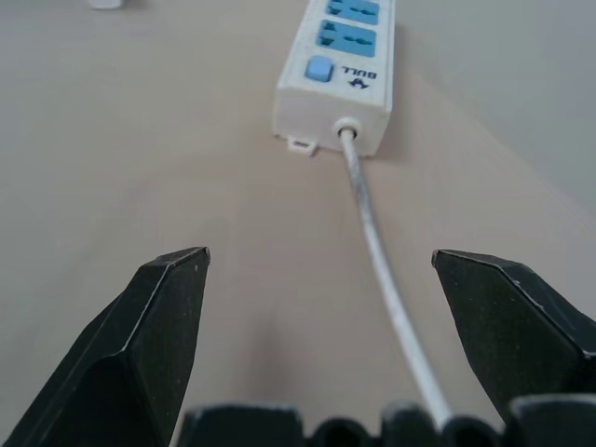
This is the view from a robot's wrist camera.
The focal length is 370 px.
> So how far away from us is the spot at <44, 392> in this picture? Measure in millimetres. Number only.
55
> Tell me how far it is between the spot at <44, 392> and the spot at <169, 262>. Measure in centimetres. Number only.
3
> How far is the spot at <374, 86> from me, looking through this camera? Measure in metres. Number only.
0.19
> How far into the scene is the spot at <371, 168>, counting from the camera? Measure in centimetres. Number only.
20
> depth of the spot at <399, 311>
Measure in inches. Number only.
6
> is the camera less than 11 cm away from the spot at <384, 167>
nope
